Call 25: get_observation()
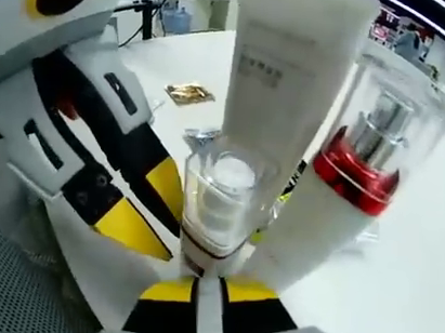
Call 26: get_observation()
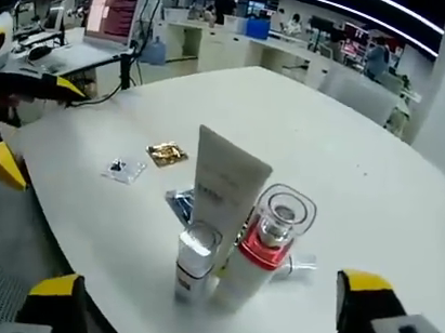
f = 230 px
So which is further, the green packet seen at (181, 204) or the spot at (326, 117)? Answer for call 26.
spot at (326, 117)
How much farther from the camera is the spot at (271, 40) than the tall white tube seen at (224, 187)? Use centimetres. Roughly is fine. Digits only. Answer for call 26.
255
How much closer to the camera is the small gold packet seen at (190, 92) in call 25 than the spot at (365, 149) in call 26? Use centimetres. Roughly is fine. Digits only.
27
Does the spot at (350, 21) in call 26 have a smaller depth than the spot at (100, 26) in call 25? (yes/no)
No.
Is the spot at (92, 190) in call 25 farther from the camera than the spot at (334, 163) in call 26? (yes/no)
No.
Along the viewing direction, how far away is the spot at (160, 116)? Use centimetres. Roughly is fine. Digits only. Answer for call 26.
54
